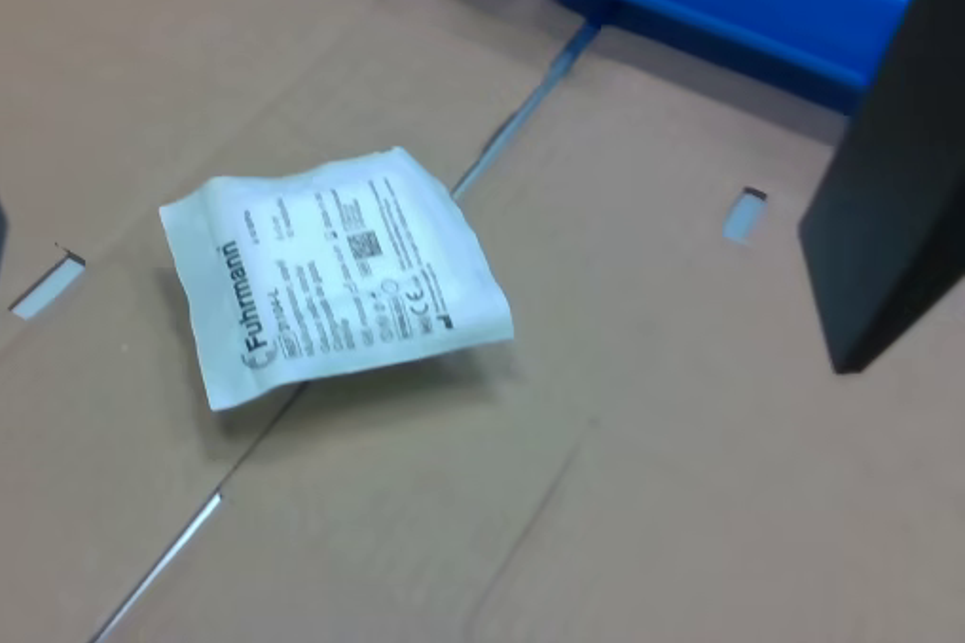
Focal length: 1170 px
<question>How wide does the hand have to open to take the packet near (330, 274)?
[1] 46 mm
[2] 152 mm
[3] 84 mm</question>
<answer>3</answer>
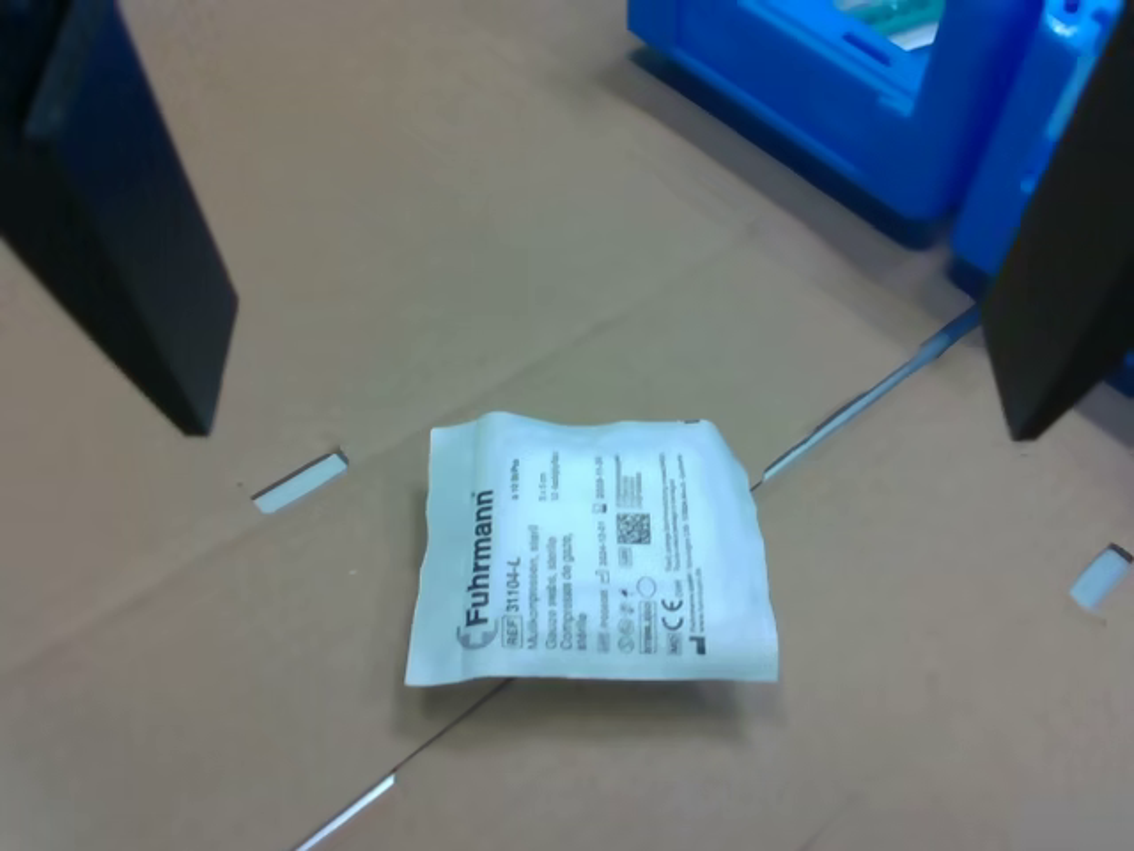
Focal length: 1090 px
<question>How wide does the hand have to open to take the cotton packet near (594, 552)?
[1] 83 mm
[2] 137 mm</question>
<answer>1</answer>
